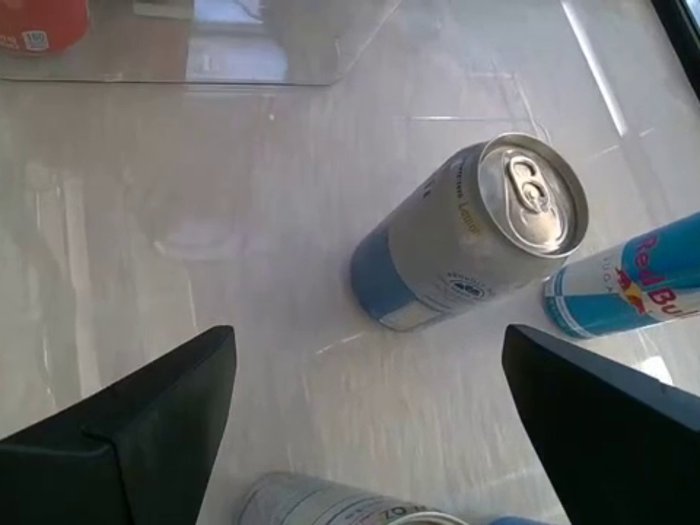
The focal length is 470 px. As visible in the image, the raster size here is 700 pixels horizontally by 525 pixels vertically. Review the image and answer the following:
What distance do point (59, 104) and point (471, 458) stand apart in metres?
0.309

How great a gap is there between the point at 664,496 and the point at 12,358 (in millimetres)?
244

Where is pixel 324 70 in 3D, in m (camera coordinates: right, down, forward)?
(-0.018, -0.136, 0.333)

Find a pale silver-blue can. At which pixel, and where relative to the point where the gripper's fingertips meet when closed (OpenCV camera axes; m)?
[468,232], offset (0.039, -0.030, 0.073)

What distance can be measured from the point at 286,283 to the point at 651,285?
20.1 centimetres

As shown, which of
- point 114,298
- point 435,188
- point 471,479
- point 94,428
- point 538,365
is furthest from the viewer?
point 471,479

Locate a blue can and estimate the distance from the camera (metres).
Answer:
(673, 270), 0.251 metres

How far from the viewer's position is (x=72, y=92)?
0.260m

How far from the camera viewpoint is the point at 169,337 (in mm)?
236

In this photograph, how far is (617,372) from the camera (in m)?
0.080

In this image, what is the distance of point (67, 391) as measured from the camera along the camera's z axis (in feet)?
0.694

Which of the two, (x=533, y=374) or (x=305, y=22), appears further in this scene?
(x=305, y=22)

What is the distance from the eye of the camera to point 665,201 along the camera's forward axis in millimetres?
428

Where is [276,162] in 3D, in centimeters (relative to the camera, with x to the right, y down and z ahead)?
(-4.6, -6.2, 29.4)

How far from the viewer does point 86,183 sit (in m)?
0.246

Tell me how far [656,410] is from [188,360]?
0.238 ft

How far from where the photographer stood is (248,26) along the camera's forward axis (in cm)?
32.1

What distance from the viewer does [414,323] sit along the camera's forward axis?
0.841ft

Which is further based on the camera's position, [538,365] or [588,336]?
[588,336]
